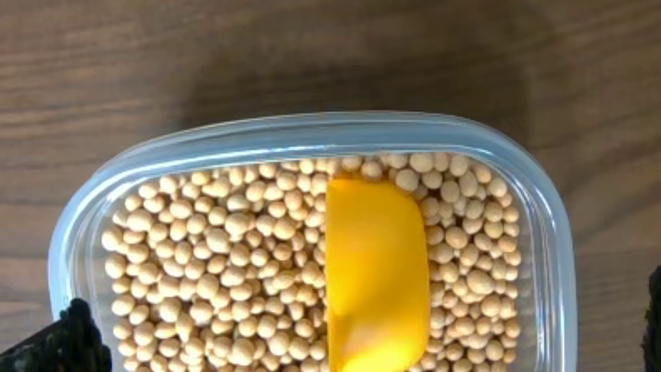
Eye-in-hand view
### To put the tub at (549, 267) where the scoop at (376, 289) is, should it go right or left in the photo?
left

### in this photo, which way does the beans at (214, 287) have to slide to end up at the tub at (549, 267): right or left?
right

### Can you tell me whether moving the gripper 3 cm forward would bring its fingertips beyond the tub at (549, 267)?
no

